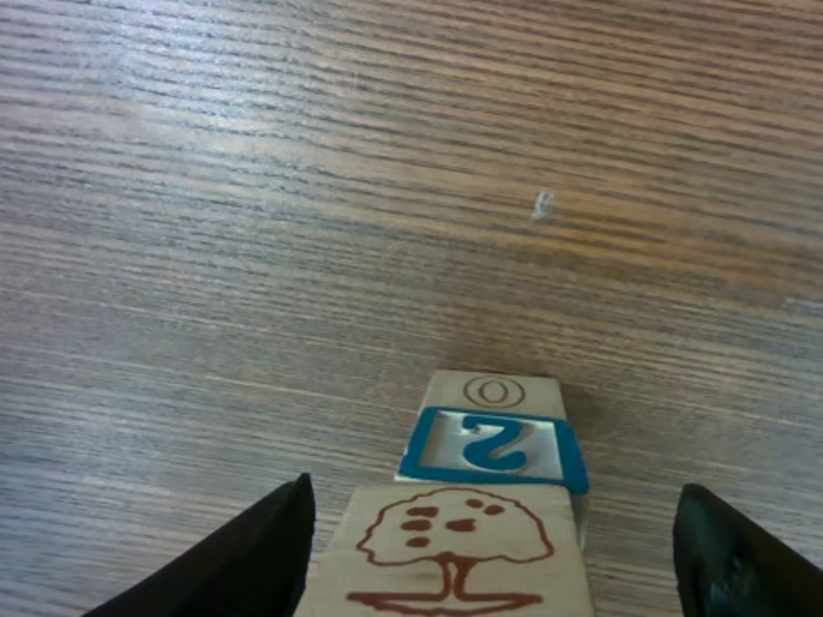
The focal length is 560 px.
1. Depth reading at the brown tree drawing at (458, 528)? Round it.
7 centimetres or so.
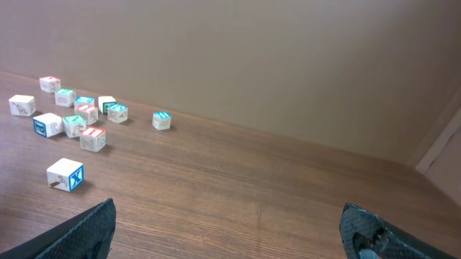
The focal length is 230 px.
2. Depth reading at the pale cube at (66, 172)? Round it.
30 centimetres or so.
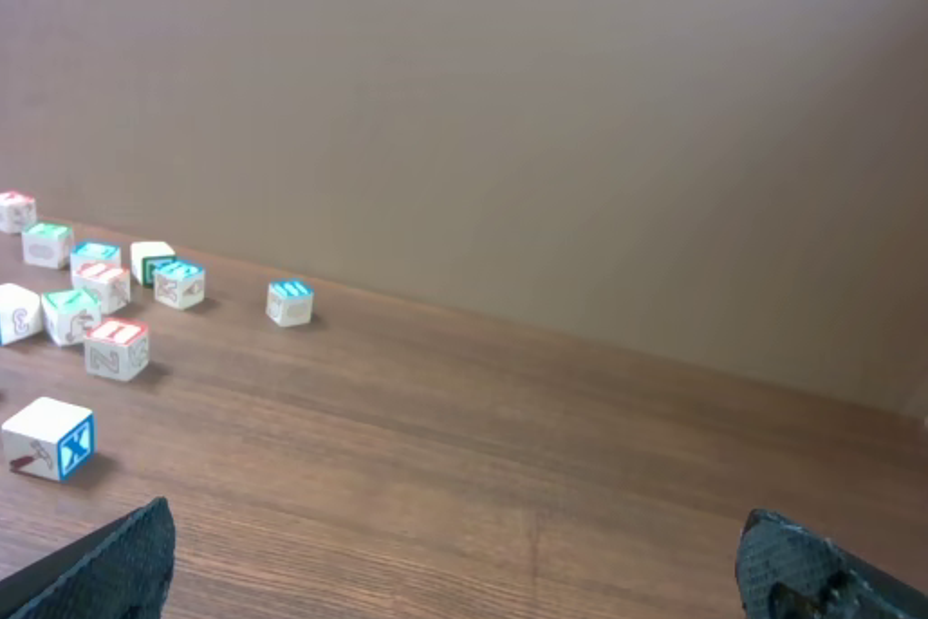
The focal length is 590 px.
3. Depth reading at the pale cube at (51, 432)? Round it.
30 centimetres or so.
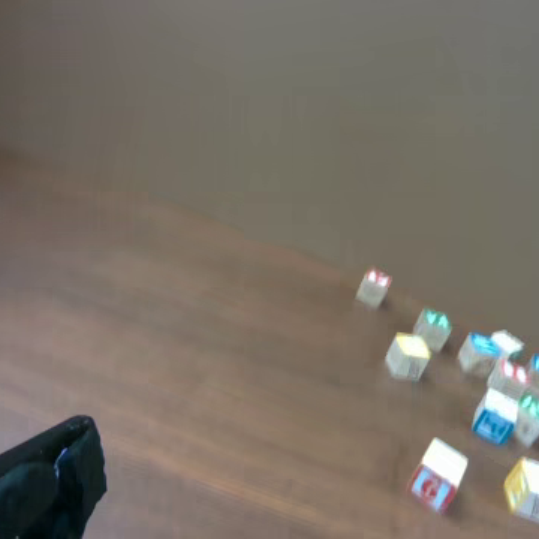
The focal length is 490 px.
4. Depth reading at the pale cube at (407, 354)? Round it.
46 centimetres or so.
